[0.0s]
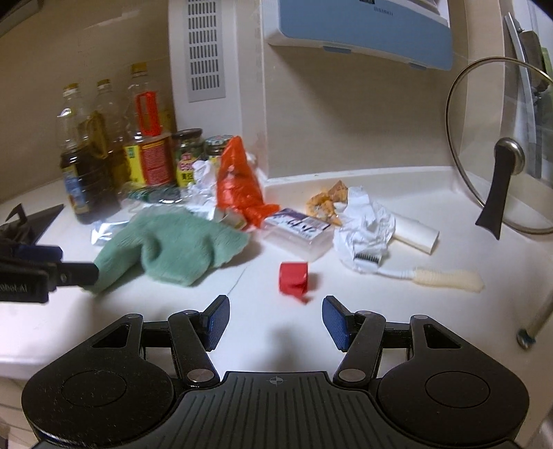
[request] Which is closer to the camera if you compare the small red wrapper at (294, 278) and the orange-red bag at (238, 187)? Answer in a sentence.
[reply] The small red wrapper is nearer the lens.
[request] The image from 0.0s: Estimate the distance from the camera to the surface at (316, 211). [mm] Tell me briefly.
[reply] About 374 mm.
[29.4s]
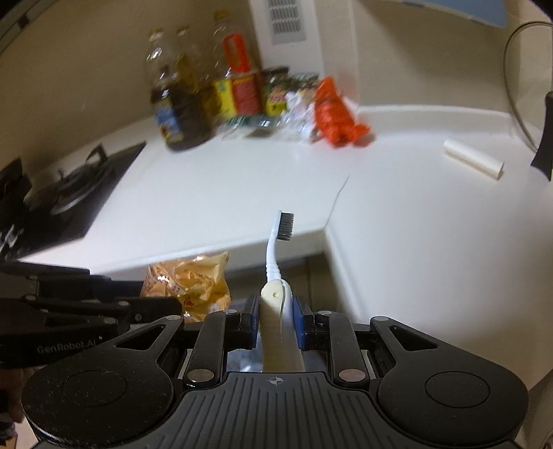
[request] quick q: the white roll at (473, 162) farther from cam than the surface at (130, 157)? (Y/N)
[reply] N
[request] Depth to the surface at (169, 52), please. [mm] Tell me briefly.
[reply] 383 mm, roughly.
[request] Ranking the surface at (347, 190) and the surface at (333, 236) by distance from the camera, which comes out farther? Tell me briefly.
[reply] the surface at (347, 190)
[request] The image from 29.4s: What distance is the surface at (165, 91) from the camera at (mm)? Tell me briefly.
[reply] About 424 mm from the camera.
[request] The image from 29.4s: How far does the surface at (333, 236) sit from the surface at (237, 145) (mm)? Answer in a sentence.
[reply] The distance is about 311 mm.
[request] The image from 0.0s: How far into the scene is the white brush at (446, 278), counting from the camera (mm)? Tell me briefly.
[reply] Around 253 mm.
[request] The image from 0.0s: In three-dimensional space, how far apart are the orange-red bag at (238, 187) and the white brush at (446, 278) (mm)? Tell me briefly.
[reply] Roughly 305 mm.
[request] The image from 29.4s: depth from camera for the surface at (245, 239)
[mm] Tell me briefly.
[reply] 279 mm, roughly.
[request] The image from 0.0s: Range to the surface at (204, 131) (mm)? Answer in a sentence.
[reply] That's 524 mm.
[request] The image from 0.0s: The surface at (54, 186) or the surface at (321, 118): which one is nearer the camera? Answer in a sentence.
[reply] It's the surface at (321, 118).
